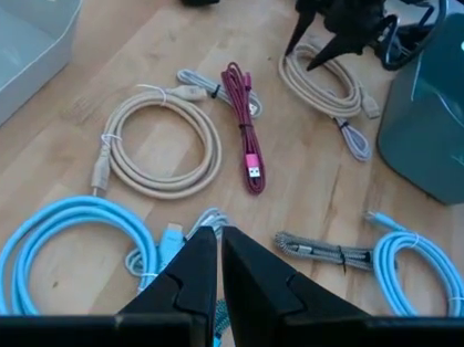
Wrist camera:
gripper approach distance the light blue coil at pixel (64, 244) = 0.194 meters
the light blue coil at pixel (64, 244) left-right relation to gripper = Left
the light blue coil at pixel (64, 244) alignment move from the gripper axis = Left 0.121 meters / down 0.118 meters
